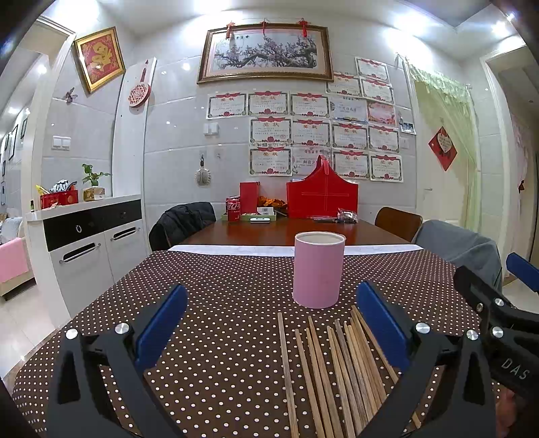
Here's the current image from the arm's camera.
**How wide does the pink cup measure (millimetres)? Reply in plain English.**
75 millimetres, roughly.

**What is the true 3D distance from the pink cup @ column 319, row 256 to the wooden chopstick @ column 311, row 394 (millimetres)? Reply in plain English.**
I get 186 millimetres.

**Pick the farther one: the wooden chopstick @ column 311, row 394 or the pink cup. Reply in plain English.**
The pink cup is more distant.

